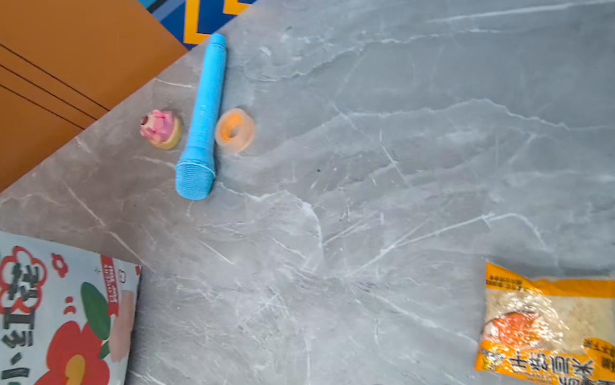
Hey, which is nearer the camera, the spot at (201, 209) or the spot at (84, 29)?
spot at (201, 209)

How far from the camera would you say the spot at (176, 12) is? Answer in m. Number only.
0.543

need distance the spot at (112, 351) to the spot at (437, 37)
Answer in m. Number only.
0.467

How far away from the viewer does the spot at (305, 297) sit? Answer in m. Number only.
0.356

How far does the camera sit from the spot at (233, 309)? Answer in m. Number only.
0.388

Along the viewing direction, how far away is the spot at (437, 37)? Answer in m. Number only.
0.382

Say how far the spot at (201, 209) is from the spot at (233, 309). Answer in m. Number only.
0.134

